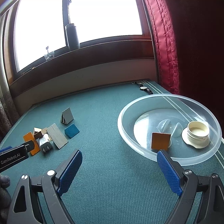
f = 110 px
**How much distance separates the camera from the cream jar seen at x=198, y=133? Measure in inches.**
roughly 6.2 in

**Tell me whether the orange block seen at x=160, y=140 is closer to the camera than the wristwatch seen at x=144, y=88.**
yes

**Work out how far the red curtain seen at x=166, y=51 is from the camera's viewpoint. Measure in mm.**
roughly 337 mm

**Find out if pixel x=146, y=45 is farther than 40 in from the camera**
no

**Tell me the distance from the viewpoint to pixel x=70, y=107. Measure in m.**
roughly 0.400 m

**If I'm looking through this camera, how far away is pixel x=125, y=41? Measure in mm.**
roughly 472 mm

